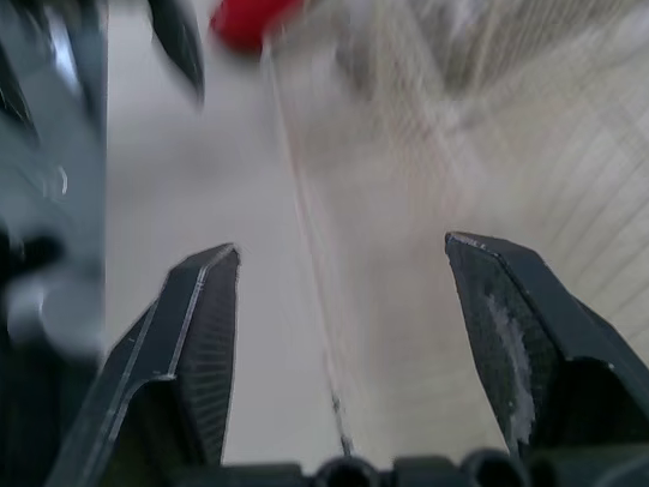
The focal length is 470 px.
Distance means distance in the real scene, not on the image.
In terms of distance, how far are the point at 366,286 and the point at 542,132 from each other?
17.5 cm

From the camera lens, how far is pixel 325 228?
324 mm

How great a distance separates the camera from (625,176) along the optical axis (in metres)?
0.320

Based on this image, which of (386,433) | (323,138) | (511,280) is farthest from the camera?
(323,138)

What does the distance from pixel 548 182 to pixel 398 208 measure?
104 millimetres

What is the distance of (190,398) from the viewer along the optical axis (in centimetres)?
6.4

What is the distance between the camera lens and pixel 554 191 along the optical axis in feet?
1.045

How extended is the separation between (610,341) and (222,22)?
1.320ft

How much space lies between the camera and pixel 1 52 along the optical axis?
0.766 feet

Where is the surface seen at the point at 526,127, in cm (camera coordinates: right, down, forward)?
(14.8, -8.5, 34.3)

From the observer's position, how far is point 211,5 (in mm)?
445

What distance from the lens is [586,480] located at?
53 millimetres

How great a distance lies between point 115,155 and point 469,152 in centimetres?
28.3

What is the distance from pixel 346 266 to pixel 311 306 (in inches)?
1.38

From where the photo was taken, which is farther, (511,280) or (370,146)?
(370,146)

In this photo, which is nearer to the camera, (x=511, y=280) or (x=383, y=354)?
(x=511, y=280)

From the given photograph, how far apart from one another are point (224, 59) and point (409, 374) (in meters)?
0.309

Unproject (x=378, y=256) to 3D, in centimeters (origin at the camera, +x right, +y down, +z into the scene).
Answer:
(3.5, 0.8, 31.1)

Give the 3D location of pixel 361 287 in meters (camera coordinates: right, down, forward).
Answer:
(0.024, 0.028, 0.301)

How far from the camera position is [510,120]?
0.346 m

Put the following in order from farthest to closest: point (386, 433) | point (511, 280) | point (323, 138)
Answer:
point (323, 138) → point (386, 433) → point (511, 280)

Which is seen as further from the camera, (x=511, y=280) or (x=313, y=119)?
(x=313, y=119)

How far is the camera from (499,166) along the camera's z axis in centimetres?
33.2
